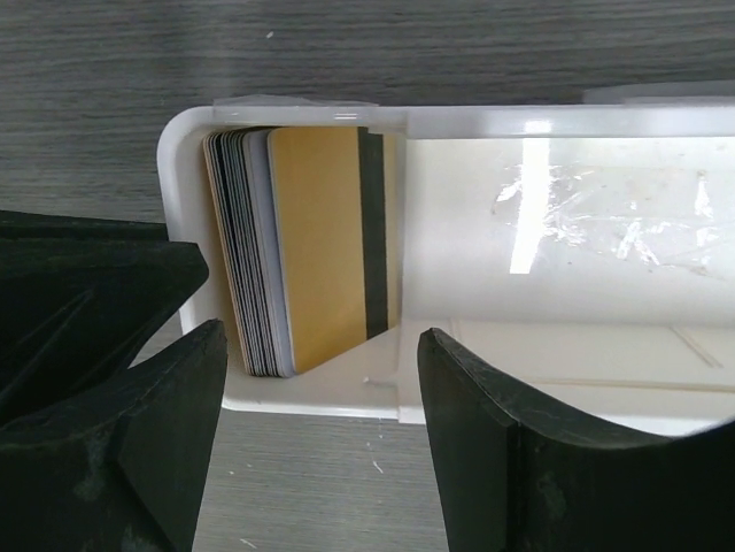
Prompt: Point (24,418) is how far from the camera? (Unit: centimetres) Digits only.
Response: 7.5

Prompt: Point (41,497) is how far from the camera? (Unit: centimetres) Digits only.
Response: 5.3

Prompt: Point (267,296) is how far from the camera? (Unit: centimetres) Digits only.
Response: 16.2

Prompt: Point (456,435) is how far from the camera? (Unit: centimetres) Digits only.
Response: 10.4

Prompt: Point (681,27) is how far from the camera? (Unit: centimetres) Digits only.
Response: 17.4

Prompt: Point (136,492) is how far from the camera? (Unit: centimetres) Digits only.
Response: 7.7

